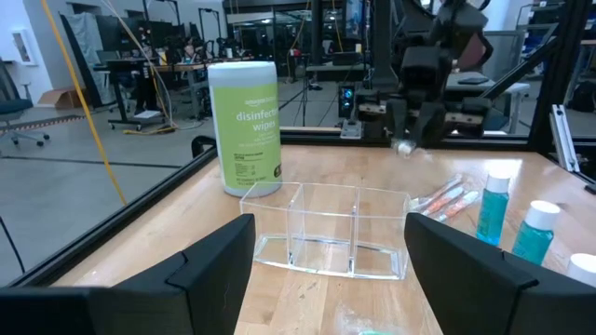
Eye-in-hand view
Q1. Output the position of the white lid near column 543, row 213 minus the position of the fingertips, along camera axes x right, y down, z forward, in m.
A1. (0.206, 0.019, 0.156)

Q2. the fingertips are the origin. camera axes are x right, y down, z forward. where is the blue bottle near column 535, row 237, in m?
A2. (0.208, 0.043, 0.168)

